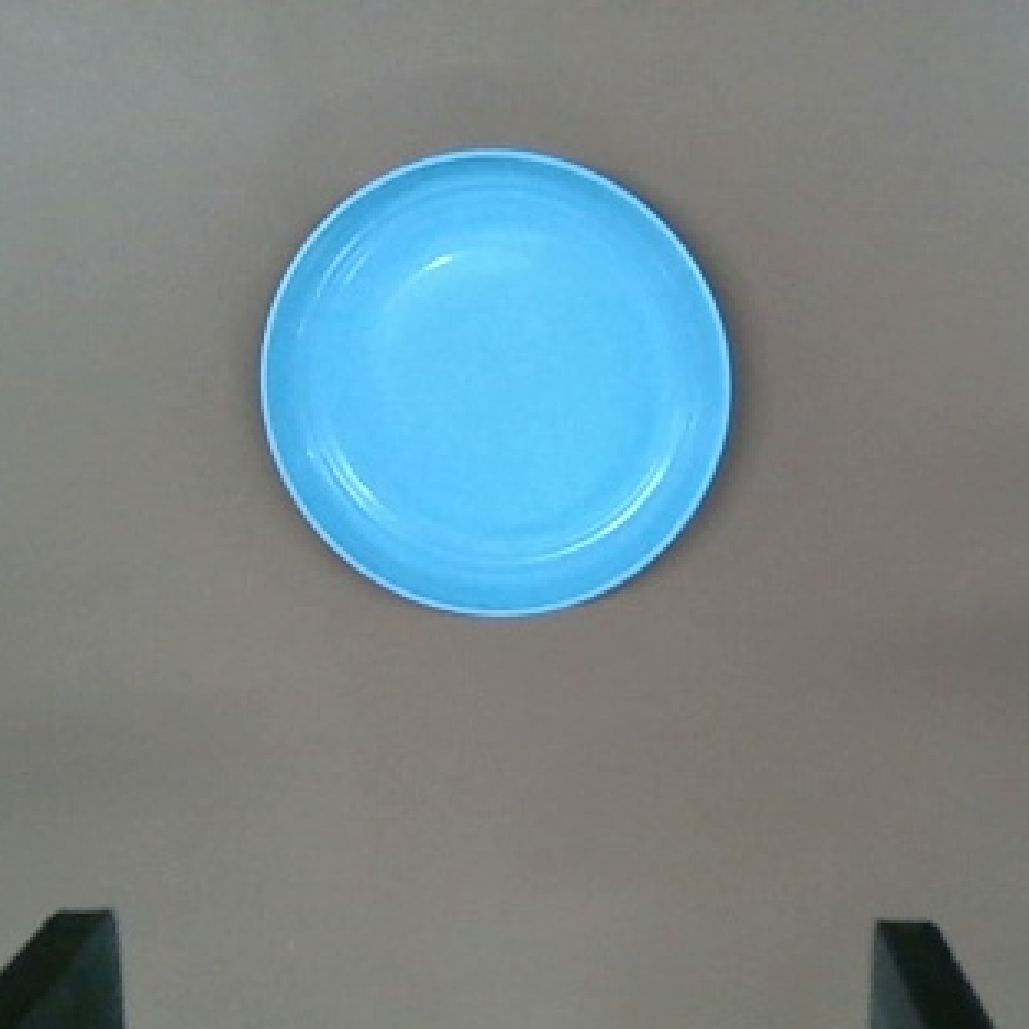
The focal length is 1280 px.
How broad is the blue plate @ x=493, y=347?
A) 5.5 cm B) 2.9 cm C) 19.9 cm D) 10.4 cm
C) 19.9 cm
